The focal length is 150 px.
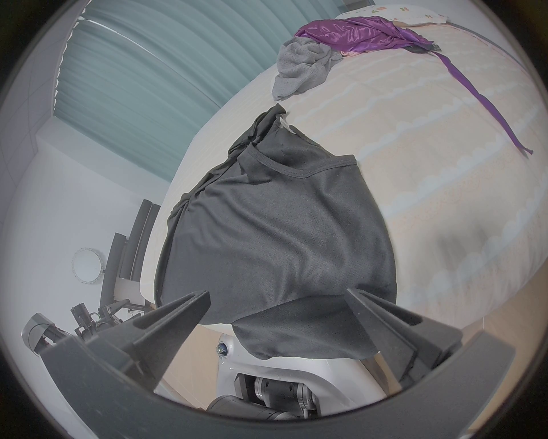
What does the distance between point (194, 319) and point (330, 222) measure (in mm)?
137

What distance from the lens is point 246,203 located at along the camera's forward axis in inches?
9.48

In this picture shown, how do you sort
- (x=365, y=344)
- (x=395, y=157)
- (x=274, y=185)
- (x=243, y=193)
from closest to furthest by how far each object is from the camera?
(x=365, y=344)
(x=395, y=157)
(x=274, y=185)
(x=243, y=193)

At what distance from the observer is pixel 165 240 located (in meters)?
0.43

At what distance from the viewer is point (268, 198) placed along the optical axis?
0.701 ft

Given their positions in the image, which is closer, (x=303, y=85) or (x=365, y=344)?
(x=365, y=344)

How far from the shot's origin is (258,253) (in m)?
0.18

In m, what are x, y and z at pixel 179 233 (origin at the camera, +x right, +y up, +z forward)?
(-0.272, -0.039, 0.385)

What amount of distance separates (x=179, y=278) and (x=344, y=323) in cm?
34.7

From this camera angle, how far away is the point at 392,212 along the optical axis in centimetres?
11.2

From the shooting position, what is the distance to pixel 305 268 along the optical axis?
13.9 cm

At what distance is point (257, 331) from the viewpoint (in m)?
0.14

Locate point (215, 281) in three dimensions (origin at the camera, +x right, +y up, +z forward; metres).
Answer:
(-0.092, -0.096, 0.213)

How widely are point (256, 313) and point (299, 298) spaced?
5.6 cm

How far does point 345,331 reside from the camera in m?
0.10

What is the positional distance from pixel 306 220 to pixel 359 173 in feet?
0.25

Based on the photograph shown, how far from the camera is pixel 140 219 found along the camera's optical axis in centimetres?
172.8

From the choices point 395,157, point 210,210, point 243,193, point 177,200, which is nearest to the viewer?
point 395,157

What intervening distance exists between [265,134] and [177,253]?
367mm

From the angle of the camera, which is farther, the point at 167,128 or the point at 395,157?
the point at 167,128

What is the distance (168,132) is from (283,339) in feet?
7.43

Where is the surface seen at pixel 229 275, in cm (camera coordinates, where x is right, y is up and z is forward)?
(-6.4, -7.9, 20.0)

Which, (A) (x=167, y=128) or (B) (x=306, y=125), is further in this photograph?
(A) (x=167, y=128)
